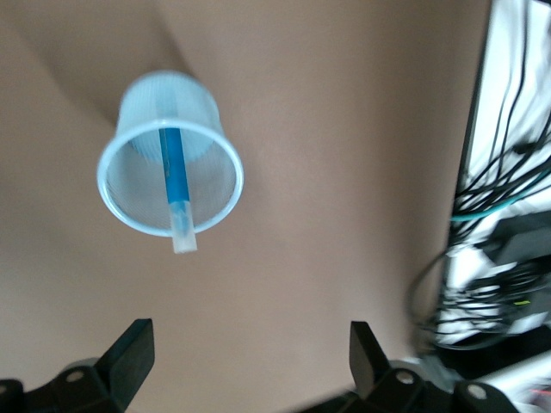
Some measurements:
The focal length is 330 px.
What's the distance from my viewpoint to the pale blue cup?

Approx. 23.4 cm

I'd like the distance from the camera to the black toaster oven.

Not in this picture

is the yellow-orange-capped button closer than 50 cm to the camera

Not in view

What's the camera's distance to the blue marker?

Approx. 23.7 cm

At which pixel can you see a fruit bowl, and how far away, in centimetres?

Not in the image

